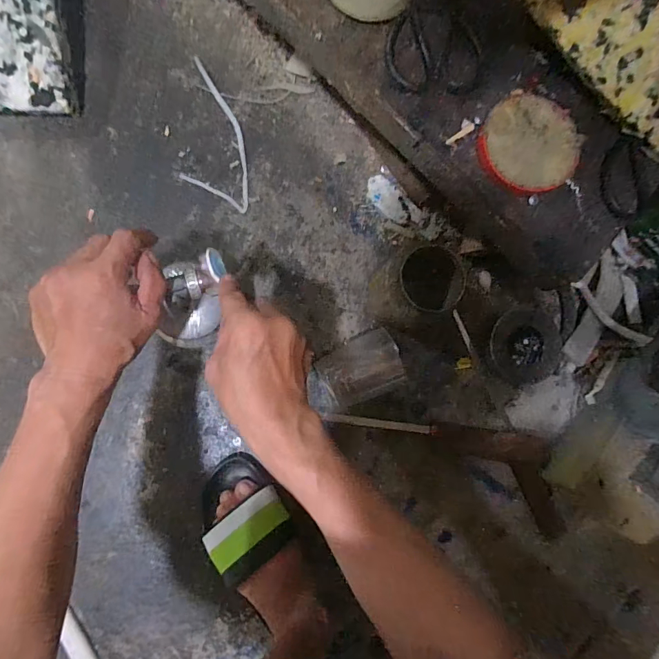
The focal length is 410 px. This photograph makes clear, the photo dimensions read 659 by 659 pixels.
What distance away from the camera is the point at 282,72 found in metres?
0.60

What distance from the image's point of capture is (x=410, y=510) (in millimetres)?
574

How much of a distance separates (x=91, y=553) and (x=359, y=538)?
0.42m

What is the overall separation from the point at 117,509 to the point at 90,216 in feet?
1.26

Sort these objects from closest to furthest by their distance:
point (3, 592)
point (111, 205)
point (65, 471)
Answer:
point (3, 592) < point (65, 471) < point (111, 205)

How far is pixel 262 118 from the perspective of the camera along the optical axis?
1.931 ft

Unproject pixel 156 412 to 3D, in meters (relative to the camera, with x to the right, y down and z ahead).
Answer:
(-0.229, 0.110, 0.542)

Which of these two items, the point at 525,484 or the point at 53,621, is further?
the point at 525,484

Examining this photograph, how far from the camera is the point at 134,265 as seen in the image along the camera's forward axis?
1.088 feet

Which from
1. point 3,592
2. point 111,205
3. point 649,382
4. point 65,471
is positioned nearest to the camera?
point 3,592

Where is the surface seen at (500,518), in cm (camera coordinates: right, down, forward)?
(24.6, 27.3, 59.1)

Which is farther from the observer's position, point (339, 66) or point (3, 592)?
point (339, 66)

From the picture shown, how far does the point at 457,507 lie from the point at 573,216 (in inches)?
16.33

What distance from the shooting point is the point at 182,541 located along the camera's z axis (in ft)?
1.74

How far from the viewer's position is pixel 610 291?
59.6 cm

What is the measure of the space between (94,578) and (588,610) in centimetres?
68.2

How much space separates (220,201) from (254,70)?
20.2 cm

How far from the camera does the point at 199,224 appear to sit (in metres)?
0.57

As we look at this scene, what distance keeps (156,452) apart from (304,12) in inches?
21.26

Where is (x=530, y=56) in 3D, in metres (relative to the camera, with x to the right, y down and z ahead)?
(0.219, -0.298, 0.448)

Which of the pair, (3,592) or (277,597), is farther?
(277,597)

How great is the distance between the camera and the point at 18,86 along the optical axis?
0.51 meters

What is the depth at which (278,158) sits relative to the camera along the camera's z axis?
586 millimetres
